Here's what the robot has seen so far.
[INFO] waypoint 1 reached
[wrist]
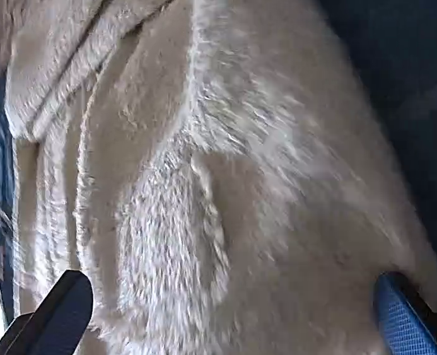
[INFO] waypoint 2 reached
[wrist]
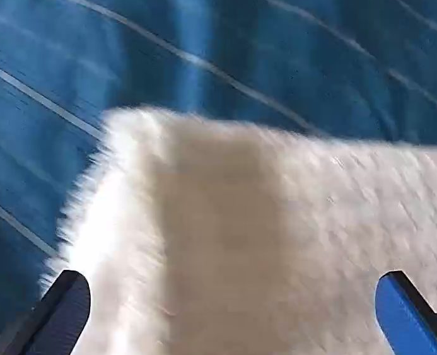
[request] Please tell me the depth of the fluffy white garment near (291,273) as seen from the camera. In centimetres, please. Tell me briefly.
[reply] Depth: 17.0 centimeters.
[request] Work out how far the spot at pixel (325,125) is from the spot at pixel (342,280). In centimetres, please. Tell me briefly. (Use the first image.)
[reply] It's about 5.3 centimeters.
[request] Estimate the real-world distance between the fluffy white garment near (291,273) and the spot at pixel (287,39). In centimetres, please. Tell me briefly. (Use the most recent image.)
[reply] Somewhere around 14.1 centimeters.
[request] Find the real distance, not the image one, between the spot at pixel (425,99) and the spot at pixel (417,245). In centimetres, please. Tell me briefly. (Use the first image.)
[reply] 4.9 centimeters
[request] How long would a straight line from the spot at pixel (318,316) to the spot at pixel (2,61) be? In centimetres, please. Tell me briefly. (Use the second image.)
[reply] 23.9 centimeters
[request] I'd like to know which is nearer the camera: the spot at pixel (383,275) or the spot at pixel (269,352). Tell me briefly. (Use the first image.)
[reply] I'd say the spot at pixel (383,275).
